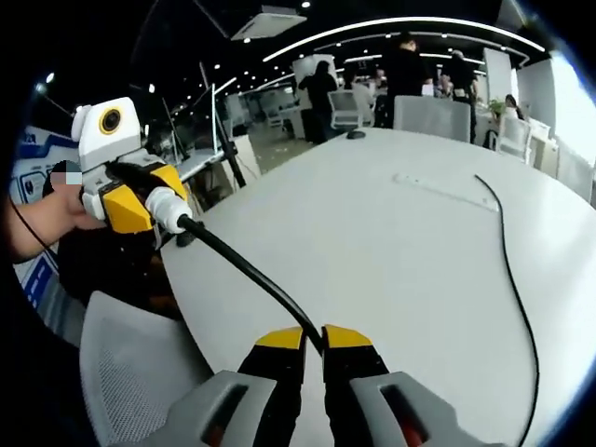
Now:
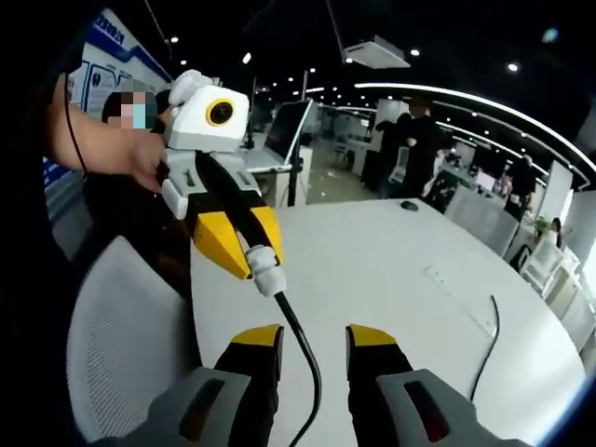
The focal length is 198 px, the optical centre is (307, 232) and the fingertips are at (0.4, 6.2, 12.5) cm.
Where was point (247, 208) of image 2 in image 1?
[147, 173]
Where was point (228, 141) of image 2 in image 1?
[127, 140]
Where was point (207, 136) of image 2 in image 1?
[107, 145]
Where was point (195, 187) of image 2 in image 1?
[102, 183]
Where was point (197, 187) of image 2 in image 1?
[104, 182]
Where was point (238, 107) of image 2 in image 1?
[123, 108]
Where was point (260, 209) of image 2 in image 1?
[159, 169]
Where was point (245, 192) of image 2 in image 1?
[147, 166]
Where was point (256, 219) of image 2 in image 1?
[156, 176]
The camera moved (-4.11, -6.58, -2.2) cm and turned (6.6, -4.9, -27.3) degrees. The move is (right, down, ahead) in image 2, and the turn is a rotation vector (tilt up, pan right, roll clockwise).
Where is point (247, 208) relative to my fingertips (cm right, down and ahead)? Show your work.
Match in image 1: (147, 173)
Lens distortion: too large to triangulate
Depth ≈ 15.0 cm
Right of the camera ≈ -4.7 cm
Down from the camera ≈ -1.9 cm
Offset = (right, down, depth) − fingertips = (-4.7, -1.9, 15.0) − (0.4, 6.2, 12.5) = (-5.1, -8.1, 2.5) cm
Would the fingertips close on that exact spot? no
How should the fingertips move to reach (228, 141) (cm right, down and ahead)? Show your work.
Match in image 1: (127, 140)
Lens distortion: too large to triangulate
Depth ≈ 17.3 cm
Right of the camera ≈ -7.9 cm
Down from the camera ≈ -9.2 cm
Offset = (right, down, depth) − fingertips = (-7.9, -9.2, 17.3) − (0.4, 6.2, 12.5) = (-8.3, -15.4, 4.8) cm
Would the fingertips close on that exact spot? no
